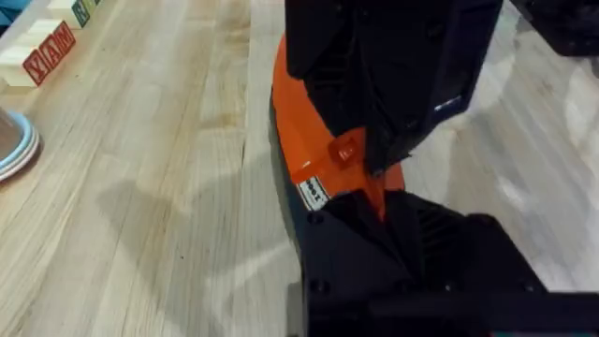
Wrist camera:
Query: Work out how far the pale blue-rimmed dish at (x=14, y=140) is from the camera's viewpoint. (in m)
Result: 0.292 m
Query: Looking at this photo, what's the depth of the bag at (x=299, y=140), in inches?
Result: 8.7 in
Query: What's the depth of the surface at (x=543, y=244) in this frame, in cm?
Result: 26.3 cm
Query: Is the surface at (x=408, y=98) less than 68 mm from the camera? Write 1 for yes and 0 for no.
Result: 0
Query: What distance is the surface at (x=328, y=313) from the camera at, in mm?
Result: 116 mm
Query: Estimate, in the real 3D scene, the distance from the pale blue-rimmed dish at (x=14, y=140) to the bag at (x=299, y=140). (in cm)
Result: 25.5 cm
